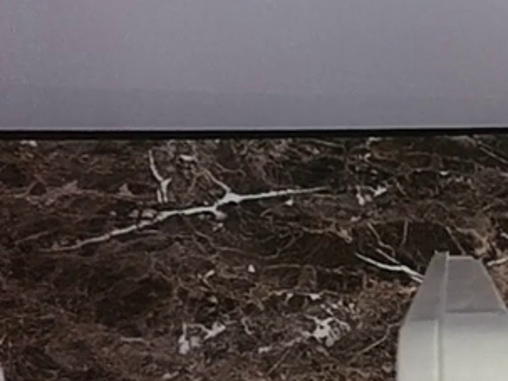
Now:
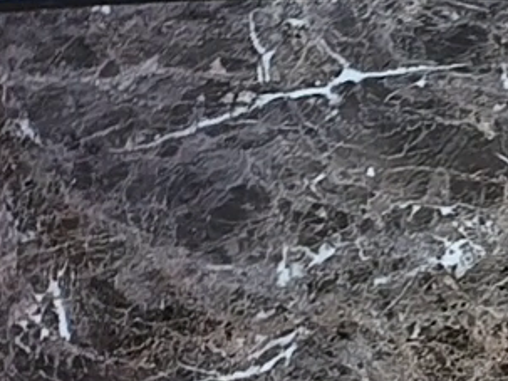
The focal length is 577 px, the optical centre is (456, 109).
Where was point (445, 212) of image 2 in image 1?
[314, 297]
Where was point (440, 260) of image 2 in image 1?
[312, 334]
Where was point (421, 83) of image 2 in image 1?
[289, 202]
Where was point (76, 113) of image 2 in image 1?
[11, 221]
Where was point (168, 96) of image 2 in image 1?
[86, 211]
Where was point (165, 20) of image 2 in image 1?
[81, 154]
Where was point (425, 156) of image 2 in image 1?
[295, 257]
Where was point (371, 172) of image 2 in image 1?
[251, 268]
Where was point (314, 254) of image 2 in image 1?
[208, 329]
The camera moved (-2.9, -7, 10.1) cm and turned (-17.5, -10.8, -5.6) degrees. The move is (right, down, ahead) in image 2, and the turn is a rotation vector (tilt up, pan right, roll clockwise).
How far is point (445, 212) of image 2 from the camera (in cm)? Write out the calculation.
In image 1: (314, 297)
Lens distortion: too large to triangulate
Depth by eye ≈ 40.7 cm
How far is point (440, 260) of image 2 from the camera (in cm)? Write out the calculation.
In image 1: (312, 334)
Lens distortion: too large to triangulate
Depth by eye ≈ 38.4 cm
